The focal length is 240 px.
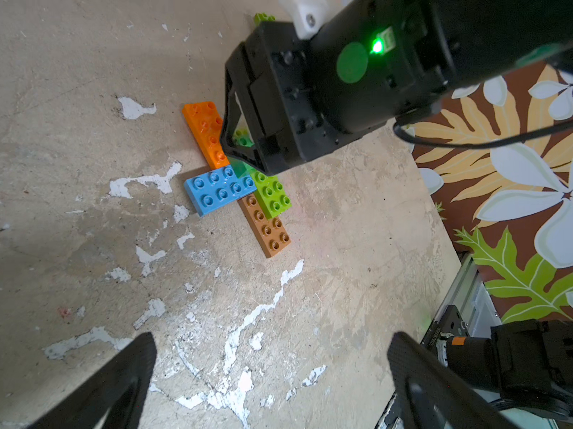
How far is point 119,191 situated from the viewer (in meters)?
0.182

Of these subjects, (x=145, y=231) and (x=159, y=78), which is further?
(x=159, y=78)

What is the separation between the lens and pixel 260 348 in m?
0.219

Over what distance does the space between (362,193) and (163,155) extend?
29.7 centimetres

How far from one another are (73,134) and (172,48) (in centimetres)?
13.9

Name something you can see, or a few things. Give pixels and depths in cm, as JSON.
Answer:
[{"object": "tan-brown brick", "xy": [265, 230], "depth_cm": 24.3}]

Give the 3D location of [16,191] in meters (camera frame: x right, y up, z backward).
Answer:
(-0.174, 0.014, -0.146)

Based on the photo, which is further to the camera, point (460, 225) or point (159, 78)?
point (460, 225)

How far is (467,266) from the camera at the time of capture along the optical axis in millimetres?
574

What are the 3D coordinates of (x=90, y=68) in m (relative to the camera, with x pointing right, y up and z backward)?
(-0.166, 0.116, -0.194)

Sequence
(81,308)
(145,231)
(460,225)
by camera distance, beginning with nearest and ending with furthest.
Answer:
(81,308) < (145,231) < (460,225)

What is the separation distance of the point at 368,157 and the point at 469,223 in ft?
1.117

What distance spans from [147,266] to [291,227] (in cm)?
15.3

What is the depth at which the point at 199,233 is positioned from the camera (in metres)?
0.213

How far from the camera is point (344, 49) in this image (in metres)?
0.110

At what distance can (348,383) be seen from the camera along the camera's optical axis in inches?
10.62

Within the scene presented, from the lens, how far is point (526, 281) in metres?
0.545

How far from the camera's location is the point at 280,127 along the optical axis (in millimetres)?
126
